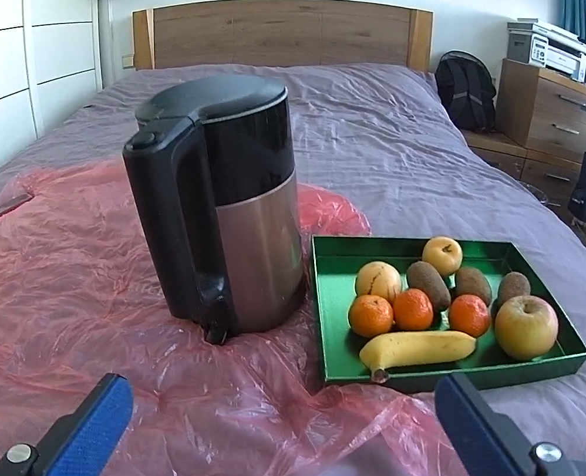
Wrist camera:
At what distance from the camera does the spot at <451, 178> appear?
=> I'd say 28.6 in.
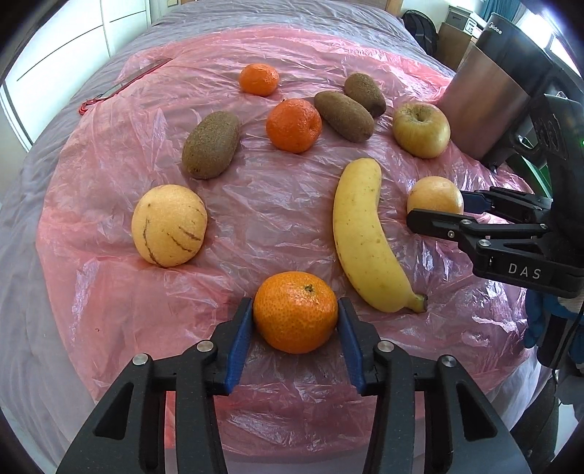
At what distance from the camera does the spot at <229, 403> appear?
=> I'd say 3.2 in.
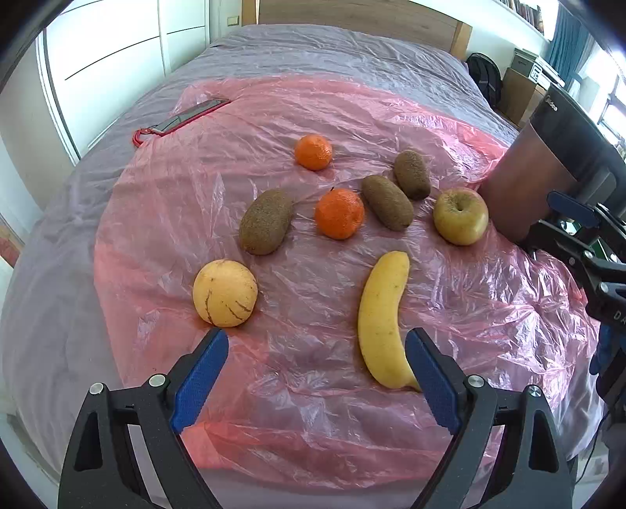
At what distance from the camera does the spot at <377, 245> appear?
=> I'd say 8.7 in.
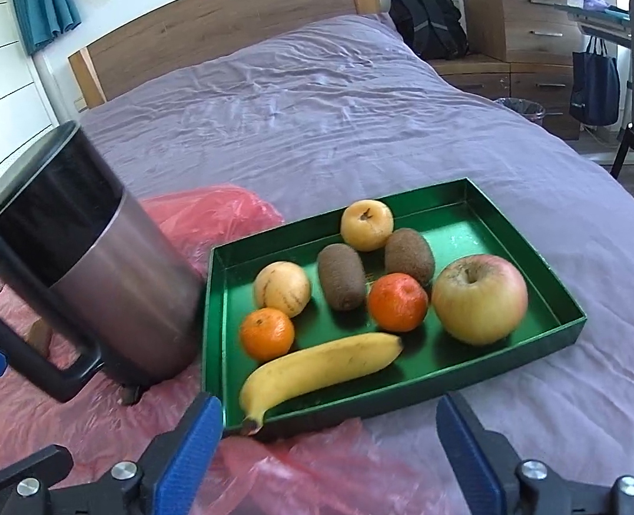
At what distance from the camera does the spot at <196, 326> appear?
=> I'd say 12.8 in.
